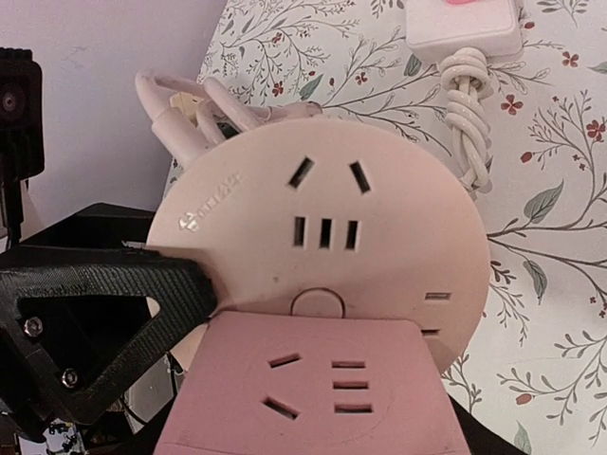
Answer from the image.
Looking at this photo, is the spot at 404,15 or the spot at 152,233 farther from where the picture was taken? The spot at 404,15.
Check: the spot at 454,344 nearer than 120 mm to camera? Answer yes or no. Yes.
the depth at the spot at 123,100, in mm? Approx. 457 mm.
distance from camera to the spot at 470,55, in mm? Approx. 165 mm.
